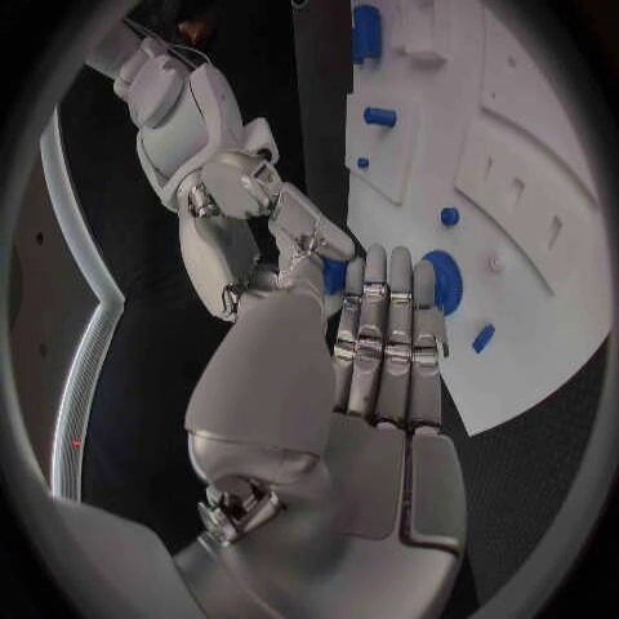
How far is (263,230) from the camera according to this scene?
4.227ft

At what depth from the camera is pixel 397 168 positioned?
0.559ft

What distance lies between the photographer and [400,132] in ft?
0.47

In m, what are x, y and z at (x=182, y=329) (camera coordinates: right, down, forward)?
(-0.784, 0.092, 0.895)

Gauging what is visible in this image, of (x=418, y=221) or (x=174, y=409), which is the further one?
(x=174, y=409)

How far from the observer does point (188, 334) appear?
872 mm

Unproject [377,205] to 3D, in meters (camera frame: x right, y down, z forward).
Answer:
(0.104, -0.135, 0.253)

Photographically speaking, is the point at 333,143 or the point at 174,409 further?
the point at 174,409

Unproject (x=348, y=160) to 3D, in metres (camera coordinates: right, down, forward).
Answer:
(0.064, -0.210, 0.263)

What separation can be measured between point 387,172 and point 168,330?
1253 millimetres

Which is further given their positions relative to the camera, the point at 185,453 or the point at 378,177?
the point at 185,453

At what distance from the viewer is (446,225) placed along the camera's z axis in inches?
5.11

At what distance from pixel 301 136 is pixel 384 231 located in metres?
0.50

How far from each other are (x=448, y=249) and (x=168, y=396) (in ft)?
3.50

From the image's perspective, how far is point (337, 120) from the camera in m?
0.28

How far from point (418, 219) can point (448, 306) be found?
0.293ft

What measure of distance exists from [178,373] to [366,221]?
979 millimetres

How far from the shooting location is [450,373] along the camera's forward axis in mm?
178

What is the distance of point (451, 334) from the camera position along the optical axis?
169 mm

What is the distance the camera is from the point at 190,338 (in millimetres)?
855

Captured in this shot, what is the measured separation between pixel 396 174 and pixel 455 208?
8.2cm

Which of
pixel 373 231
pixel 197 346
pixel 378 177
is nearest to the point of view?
pixel 378 177

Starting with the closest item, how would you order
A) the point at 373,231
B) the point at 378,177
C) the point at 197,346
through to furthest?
the point at 378,177
the point at 373,231
the point at 197,346
